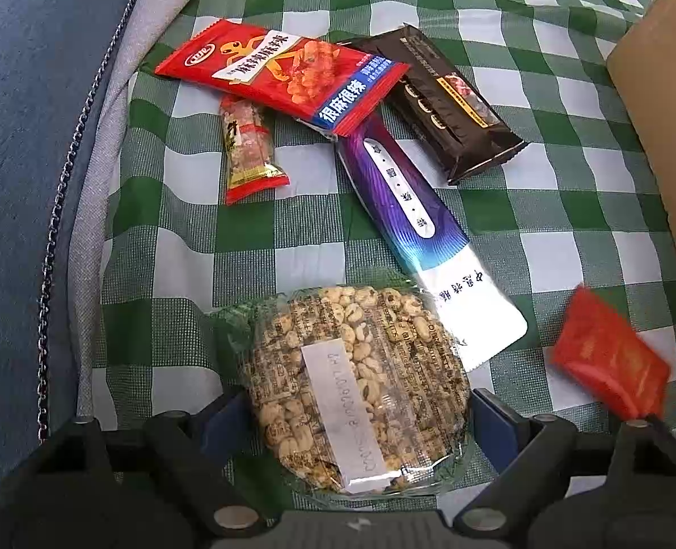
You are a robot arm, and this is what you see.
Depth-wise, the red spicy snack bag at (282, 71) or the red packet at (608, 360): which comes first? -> The red packet
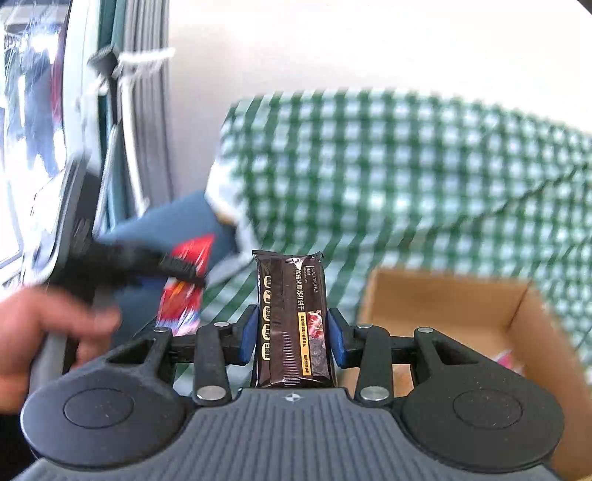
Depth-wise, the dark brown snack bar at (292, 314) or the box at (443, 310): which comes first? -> The dark brown snack bar
